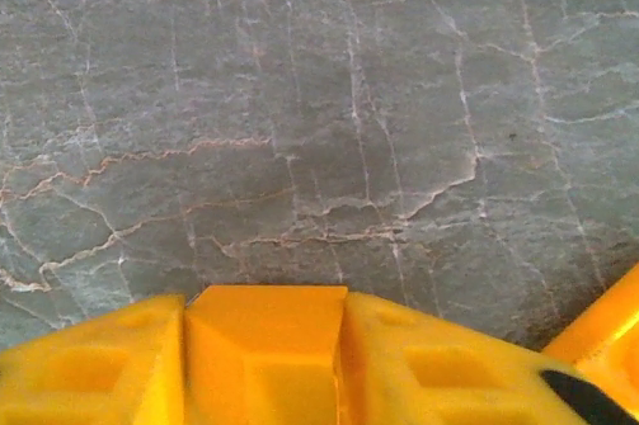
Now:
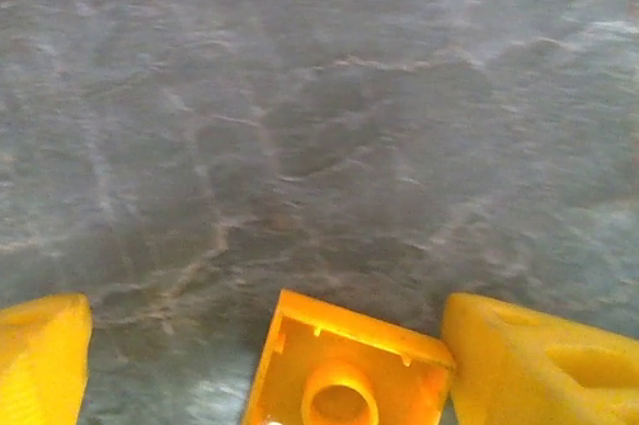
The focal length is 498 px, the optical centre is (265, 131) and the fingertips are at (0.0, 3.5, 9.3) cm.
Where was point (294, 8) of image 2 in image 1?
out of view
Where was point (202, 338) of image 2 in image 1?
[432, 267]
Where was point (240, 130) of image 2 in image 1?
[512, 62]
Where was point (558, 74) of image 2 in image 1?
out of view
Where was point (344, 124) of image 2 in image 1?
[623, 75]
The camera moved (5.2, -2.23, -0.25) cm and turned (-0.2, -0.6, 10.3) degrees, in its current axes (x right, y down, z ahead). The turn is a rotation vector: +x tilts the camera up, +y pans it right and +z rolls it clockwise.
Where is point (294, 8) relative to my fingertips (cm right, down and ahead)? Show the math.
Same point in image 1: out of view, so can't triangulate
Depth by eye ≈ 9.8 cm
Right of the camera = (x - centre x) × depth / focal length = (294 - 265) × 9.8 / 498 = 0.6 cm
Down from the camera = (y - centre y) × depth / focal length = (8 - 131) × 9.8 / 498 = -2.4 cm
From the fingertips = (right, down, depth) - fingertips = (0.6, -2.4, 9.8) - (0.0, 3.5, 9.3) = (0.6, -5.9, 0.5) cm
Between the fingers? no
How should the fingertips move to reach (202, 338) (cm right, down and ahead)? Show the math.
Same point in image 1: (432, 267)
Lens distortion: small
Corrected for the turn = (432, 267) rotated by (0.2, 0.6, -10.3) degrees = (459, 233)
Parallax in x = 459 - 202 = 257 px
Pixels from centre = 459 - 265 = 194 px
Depth = (focal length × move right - pixels from centre × move ahead) / parallax = (498 × 5.2 - 194 × (-0.25)) / 257 = (2589.6 - (-48.5)) / 257 = 2638.1 / 257 = 10.3 cm
Right of the camera = (x - centre x) × depth / focal length = (202 - 265) × 10.3 / 498 = -1.3 cm
Down from the camera = (y - centre y) × depth / focal length = (338 - 131) × 10.3 / 498 = 4.3 cm
From the fingertips = (right, down, depth) - fingertips = (-1.3, 4.3, 10.3) - (0.0, 3.5, 9.3) = (-1.3, 0.8, 1.0) cm
Between the fingers? maybe
